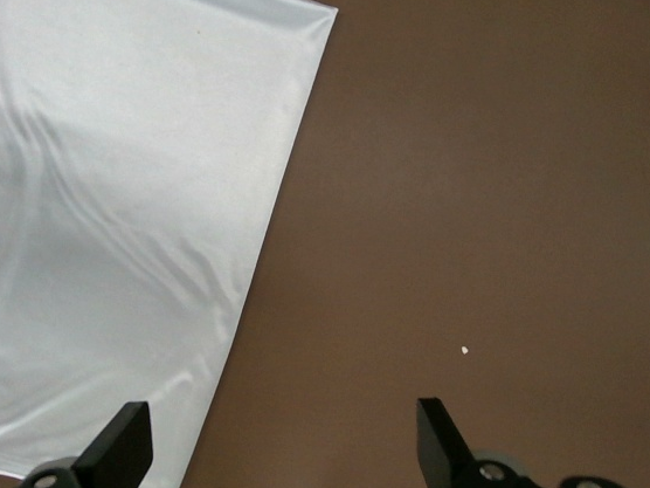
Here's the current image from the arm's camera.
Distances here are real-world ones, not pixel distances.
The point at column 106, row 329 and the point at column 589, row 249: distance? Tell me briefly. Looks like 641 mm.
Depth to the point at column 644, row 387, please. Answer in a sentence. I'd estimate 641 mm.
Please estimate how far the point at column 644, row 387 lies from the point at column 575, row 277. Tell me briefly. 195 mm
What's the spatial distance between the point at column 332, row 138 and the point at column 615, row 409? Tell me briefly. Around 546 mm.
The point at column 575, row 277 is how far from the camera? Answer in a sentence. The point at column 575, row 277 sits about 613 mm away.
